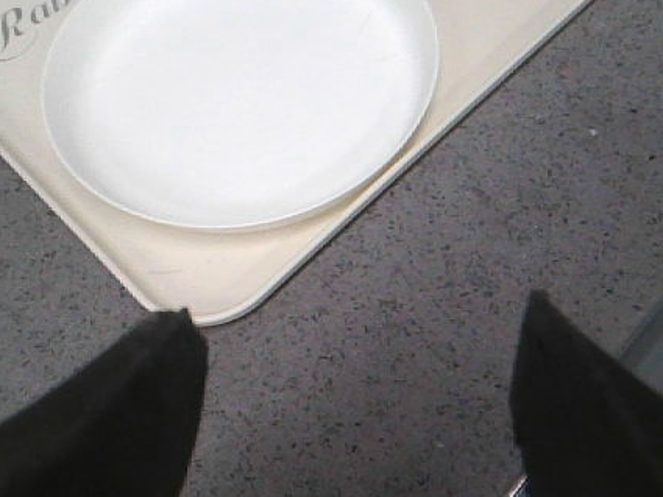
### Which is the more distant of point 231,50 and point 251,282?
Point 231,50.

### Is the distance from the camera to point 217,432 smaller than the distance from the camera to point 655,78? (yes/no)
Yes.

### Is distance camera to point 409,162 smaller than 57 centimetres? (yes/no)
Yes.

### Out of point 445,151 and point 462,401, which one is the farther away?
Point 445,151.

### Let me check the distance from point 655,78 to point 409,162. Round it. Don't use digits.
Twelve centimetres.

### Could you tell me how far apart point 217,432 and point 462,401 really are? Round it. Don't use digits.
Nine centimetres.

